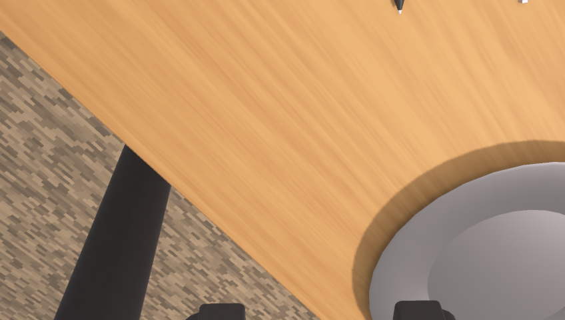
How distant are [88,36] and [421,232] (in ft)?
0.95

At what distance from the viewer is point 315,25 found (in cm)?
35.5

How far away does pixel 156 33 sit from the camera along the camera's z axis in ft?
1.16

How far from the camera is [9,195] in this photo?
1414 millimetres

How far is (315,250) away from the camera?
461 millimetres

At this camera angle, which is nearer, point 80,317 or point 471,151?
point 471,151

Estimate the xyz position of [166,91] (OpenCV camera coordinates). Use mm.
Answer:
(-81, -47, 377)

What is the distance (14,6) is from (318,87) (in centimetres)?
20.2

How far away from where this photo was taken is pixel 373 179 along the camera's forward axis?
1.388 ft

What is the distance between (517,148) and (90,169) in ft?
3.86

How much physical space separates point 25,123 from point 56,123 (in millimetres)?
72

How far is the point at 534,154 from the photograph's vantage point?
1.363ft

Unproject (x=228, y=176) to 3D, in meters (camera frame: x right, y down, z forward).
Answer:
(-0.042, 0.013, 0.417)

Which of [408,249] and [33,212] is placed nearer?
[408,249]

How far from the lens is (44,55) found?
35.9 centimetres

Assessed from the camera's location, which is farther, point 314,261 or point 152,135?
point 314,261

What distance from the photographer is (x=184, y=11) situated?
1.138 feet

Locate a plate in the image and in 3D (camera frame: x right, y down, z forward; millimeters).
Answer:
(482, 250), at (171, 77, 462)
